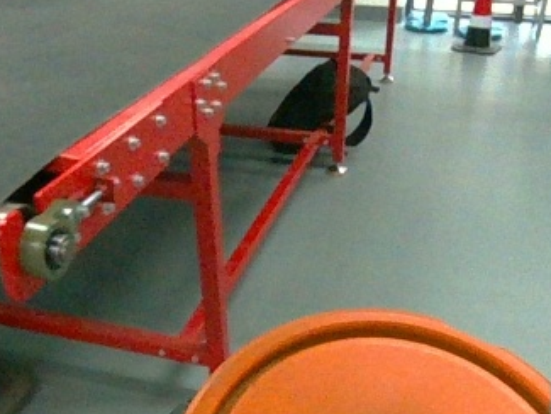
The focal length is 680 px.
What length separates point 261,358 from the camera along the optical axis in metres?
0.071

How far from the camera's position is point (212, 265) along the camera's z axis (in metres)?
1.356

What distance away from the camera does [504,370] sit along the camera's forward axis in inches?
2.78

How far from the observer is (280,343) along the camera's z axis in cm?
7.2

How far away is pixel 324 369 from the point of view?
0.070m

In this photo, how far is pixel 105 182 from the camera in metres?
0.846

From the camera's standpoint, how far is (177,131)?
1.080 metres

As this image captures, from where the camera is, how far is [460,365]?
0.071m
